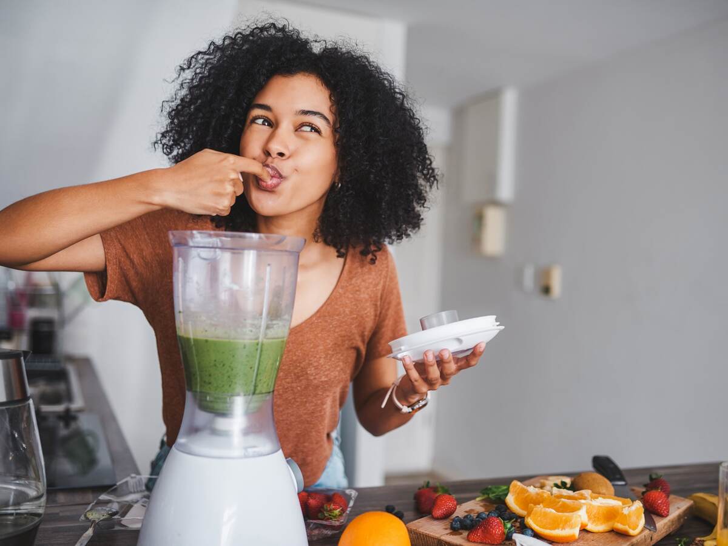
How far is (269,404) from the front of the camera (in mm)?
775

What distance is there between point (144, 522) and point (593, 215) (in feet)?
8.80

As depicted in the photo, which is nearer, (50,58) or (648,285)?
(50,58)

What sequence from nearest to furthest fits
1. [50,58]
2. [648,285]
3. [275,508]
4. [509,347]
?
1. [275,508]
2. [50,58]
3. [648,285]
4. [509,347]

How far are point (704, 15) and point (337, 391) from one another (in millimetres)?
2041

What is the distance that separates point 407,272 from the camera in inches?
172

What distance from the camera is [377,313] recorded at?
4.38 ft

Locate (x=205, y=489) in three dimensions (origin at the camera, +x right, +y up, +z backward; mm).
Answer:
(-166, -228, -708)

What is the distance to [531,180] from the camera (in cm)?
350

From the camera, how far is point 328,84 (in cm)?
118

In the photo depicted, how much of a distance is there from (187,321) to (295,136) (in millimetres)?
460

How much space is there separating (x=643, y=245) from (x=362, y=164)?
1.92 meters

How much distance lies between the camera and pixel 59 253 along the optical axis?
1.02 metres

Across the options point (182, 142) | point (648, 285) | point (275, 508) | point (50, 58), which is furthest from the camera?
point (648, 285)

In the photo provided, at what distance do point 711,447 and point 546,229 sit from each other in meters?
1.35

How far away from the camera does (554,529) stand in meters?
0.90

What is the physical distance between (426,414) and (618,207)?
2023mm

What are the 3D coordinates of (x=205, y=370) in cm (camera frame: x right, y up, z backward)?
(-17, -11, -74)

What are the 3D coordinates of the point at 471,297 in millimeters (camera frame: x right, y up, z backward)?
(639, -147, -4016)

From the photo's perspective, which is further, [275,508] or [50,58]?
[50,58]

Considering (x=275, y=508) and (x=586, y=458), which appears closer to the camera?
(x=275, y=508)

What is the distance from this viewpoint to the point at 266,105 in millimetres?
1115

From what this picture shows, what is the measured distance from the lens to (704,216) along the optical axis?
2465 mm
